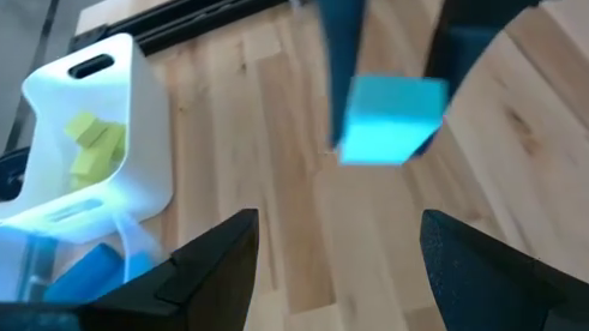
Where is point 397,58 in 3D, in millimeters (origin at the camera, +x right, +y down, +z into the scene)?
(105, -109, 388)

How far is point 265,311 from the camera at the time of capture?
297 millimetres

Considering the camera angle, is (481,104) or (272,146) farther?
(272,146)

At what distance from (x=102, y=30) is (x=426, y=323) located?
0.552m

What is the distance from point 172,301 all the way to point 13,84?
280.8 centimetres

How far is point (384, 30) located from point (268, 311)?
0.305m

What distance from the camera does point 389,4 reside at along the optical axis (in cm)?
43.1

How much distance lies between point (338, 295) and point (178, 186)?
201mm

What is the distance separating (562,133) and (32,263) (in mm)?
474

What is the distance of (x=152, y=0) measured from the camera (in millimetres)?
580

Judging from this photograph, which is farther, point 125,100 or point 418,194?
point 125,100

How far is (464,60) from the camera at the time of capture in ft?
0.502

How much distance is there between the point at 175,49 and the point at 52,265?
0.958 feet

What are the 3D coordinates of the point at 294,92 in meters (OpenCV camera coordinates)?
(0.001, -0.076, 0.409)

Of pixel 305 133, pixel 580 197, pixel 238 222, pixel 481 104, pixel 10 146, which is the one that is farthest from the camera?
pixel 10 146

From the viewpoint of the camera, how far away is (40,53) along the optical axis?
2.397 meters

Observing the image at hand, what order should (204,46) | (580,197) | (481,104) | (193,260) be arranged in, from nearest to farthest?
(193,260), (580,197), (481,104), (204,46)

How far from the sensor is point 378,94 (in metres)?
0.140

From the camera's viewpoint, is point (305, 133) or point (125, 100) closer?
point (305, 133)

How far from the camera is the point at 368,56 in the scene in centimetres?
40.1

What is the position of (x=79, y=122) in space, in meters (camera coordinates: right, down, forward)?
(-0.214, -0.043, 0.395)

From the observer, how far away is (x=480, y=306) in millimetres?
78

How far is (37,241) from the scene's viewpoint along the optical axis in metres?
0.373
